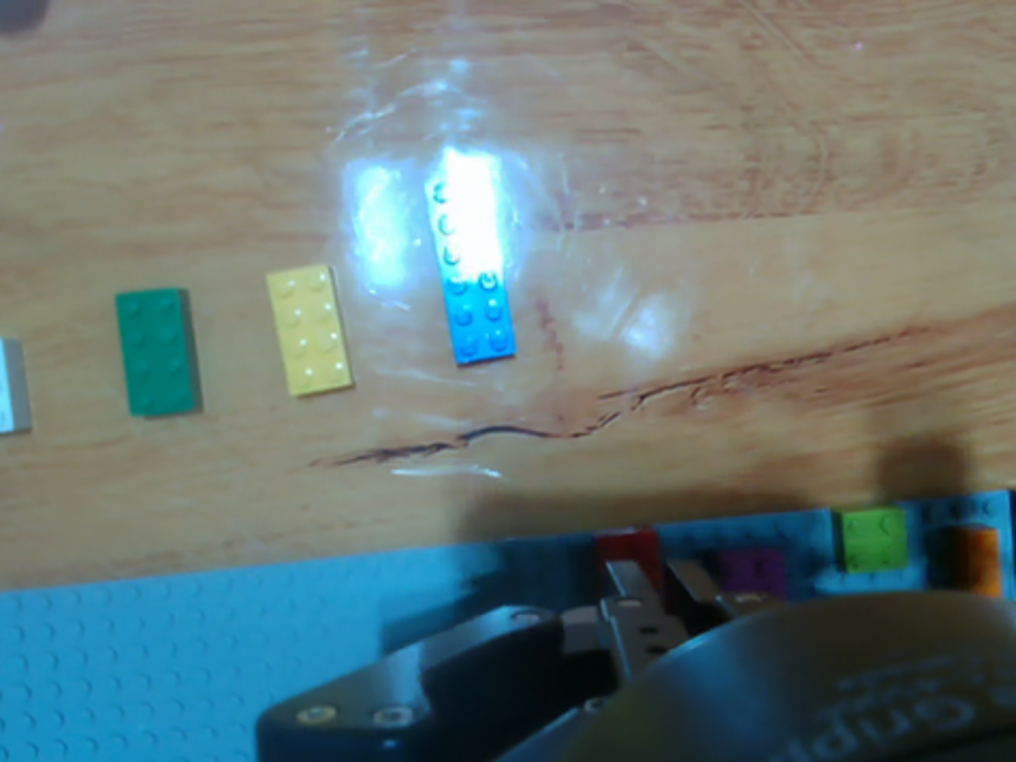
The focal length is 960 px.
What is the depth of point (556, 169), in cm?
26.0
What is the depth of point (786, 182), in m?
0.261
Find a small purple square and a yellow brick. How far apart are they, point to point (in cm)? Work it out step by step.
Small purple square: at (752, 568), depth ≈ 25.5 cm
Yellow brick: at (302, 287), depth ≈ 25.1 cm
Difference across the image ≈ 13.9 cm
Depth difference = 25.5 − 25.1 = 0.4 cm
Total distance = √(difference across the image² + depth difference²) = √(13.9² + 0.4²) = 13.9 cm
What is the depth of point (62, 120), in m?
0.258
